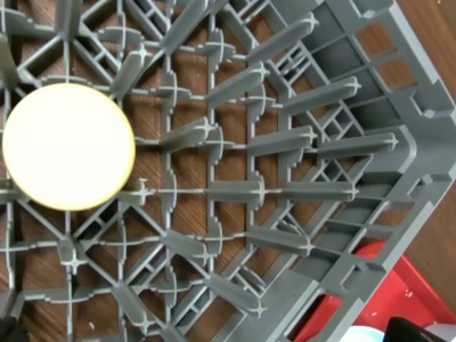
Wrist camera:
**teleop here, will the yellow cup fit between the pads at 8 cm open?**
yes

**What depth does the camera see the yellow cup at? Give it in centimeters. Number only.**
16.4

